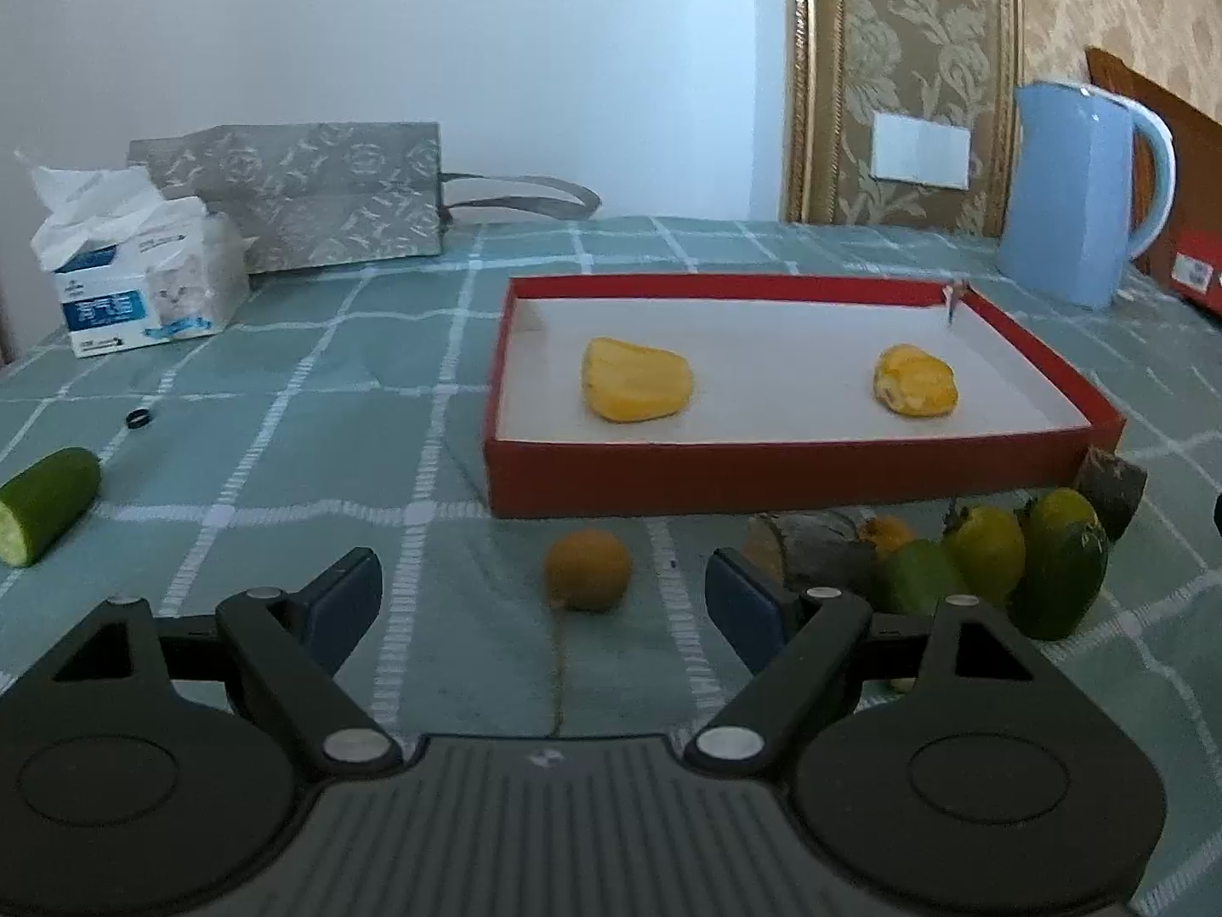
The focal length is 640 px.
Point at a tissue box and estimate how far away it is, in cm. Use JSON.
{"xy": [144, 274], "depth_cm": 37.2}
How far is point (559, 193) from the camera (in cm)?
63.7
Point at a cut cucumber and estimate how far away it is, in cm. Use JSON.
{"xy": [39, 505], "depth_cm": 20.2}
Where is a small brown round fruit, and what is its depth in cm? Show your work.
Position in the image: (588, 569)
Edge pixels: (543, 571), (631, 571)
Apparent size = 631 - 543 = 88 px
Real size ≈ 2.7 cm
Distance from the camera = focal length · real size / apparent size = 640 · 2.7 / 88 = 19.6 cm
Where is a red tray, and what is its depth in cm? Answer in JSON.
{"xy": [790, 491], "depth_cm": 23.1}
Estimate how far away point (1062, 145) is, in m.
0.446
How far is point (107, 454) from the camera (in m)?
0.276
